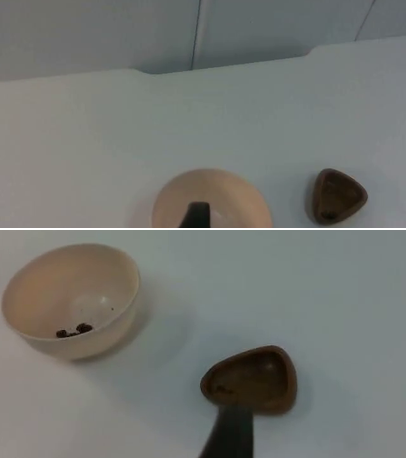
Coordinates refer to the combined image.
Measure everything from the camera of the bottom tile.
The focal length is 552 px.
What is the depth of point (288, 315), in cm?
62.9
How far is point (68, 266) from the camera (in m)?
0.65
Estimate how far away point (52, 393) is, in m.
0.58
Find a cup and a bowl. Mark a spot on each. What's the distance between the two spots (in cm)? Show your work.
Cup: pixel (252, 379), depth ≈ 55.6 cm
Bowl: pixel (74, 297), depth ≈ 65.9 cm
Gap across the image ≈ 22.2 cm
Depth gap = 65.9 − 55.6 = 10.3 cm
Straight-line distance = √(gap across the image² + depth gap²) = √(22.2² + 10.3²) = 24.5 cm
